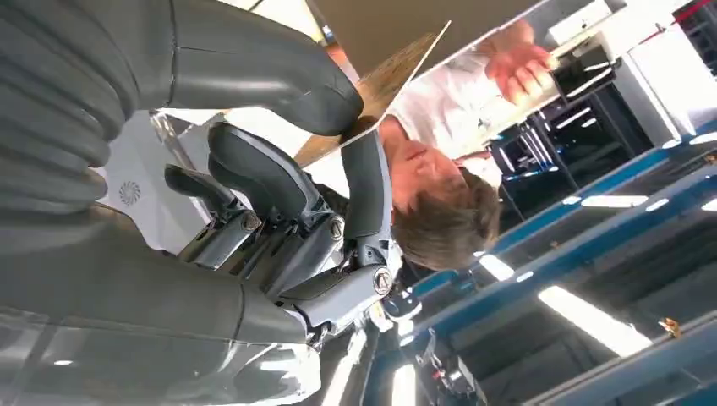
The depth of the surface at column 589, row 380 is 6.7 ft.
Relative to the camera, the surface at column 695, row 358 sits at a depth of 6.3 ft.
The image puts the surface at column 151, row 179 at a depth of 4.6 ft.
From the camera's viewpoint, the closer of the surface at column 566, row 24 and the surface at column 638, row 223 is the surface at column 566, row 24.
In camera coordinates, the surface at column 373, row 55 has a depth of 1.2 ft.
Relative to the camera, the surface at column 540, row 24 sits at a depth of 7.9 ft.
The surface at column 589, row 380 and the surface at column 373, row 55 are 7.9 ft apart.
